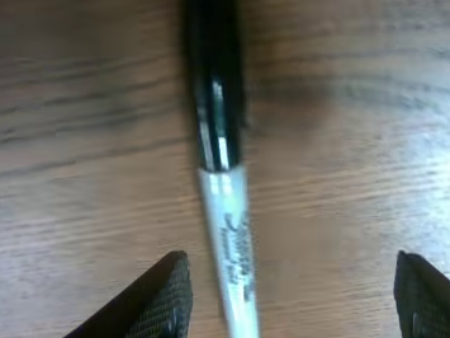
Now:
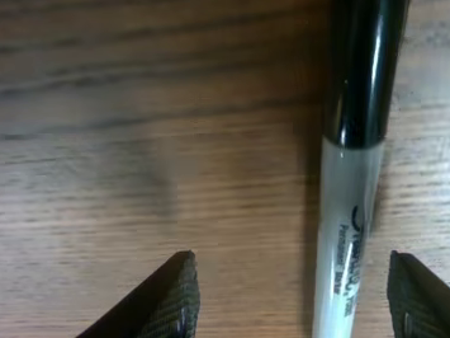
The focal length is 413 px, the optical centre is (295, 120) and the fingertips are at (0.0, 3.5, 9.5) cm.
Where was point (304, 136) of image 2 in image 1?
[194, 165]
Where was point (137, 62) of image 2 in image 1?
[60, 120]
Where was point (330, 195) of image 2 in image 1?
[213, 207]
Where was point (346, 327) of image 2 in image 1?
[250, 313]
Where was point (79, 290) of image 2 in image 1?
[36, 302]
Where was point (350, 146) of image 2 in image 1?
[217, 172]
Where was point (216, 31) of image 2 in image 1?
[117, 95]
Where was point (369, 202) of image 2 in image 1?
[240, 210]
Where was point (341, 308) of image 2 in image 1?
[241, 296]
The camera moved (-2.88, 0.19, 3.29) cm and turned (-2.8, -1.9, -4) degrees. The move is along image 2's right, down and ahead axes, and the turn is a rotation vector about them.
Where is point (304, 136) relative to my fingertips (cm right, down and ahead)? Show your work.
Same point in image 1: (194, 165)
Lens distortion: small
Corrected for the turn = (194, 165) rotated by (2.8, 1.9, 4) degrees = (207, 138)
Parallax in x = 207 - 304 = -97 px
Pixels from centre = 207 - 295 = -88 px
Depth = (focal length * move right - pixels from centre * move ahead) / parallax = (413 * (-2.88) - (-88) * 3.29) / (-97) = (-1189.44 - (-289.52)) / (-97) = -899.92 / (-97) = 9.3 cm
Right of the camera = (x - centre x) * depth / focal length = (304 - 295) * 9.3 / 413 = 0.2 cm
Down from the camera = (y - centre y) * depth / focal length = (136 - 120) * 9.3 / 413 = 0.4 cm
From the fingertips = (right, down, depth) - fingertips = (0.2, 0.4, 9.3) - (0.0, 3.5, 9.5) = (0.2, -3.1, -0.2) cm
Between the fingers? no
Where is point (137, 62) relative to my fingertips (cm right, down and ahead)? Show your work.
Same point in image 1: (60, 120)
Lens distortion: small
Corrected for the turn = (60, 120) rotated by (2.8, 1.9, 4) degrees = (79, 84)
Parallax in x = 79 - 137 = -58 px
Pixels from centre = 79 - 295 = -216 px
Depth = (focal length * move right - pixels from centre * move ahead) / parallax = (413 * (-2.88) - (-216) * 3.29) / (-58) = (-1189.44 - (-710.64)) / (-58) = -478.8 / (-58) = 8.3 cm
Right of the camera = (x - centre x) * depth / focal length = (137 - 295) * 8.3 / 413 = -3.2 cm
Down from the camera = (y - centre y) * depth / focal length = (62 - 120) * 8.3 / 413 = -1.2 cm
From the fingertips = (right, down, depth) - fingertips = (-3.2, -1.2, 8.3) - (0.0, 3.5, 9.5) = (-3.2, -4.7, -1.2) cm
Between the fingers? no
